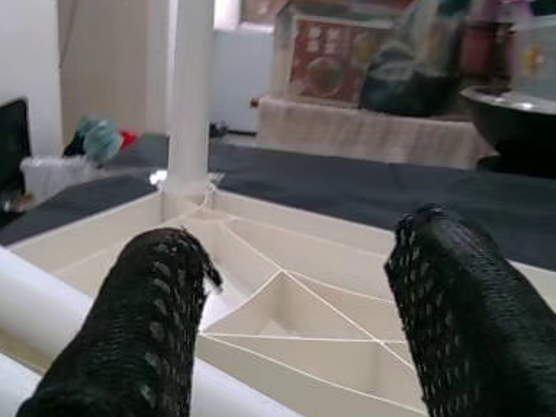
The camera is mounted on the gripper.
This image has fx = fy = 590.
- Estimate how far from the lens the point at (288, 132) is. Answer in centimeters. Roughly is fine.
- The point at (288, 132) sits about 132 centimeters away.
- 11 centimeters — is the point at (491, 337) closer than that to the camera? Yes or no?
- yes
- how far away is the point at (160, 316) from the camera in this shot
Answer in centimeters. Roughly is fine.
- Estimated at 7 centimeters.
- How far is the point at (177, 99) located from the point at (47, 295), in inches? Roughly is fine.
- Roughly 11 inches in a straight line.
